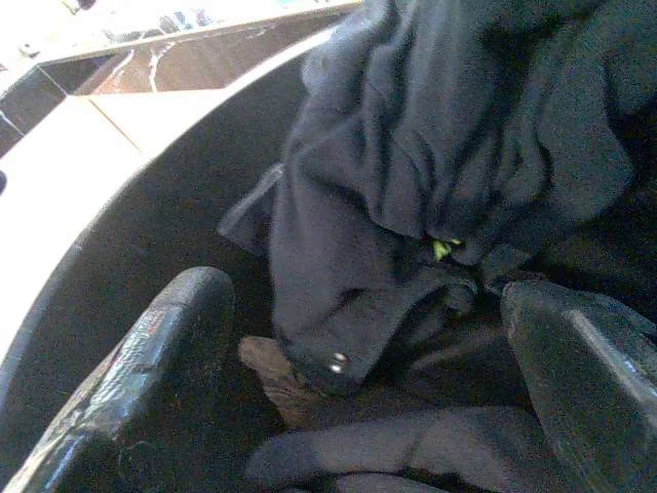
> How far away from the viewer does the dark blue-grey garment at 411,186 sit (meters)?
0.164 m.
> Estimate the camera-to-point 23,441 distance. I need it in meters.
0.142 m.
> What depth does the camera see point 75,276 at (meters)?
0.182 m.
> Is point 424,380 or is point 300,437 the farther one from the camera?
Point 424,380.
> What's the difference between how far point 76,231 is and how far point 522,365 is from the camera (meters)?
0.098 m.
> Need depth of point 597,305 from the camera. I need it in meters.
0.077 m.
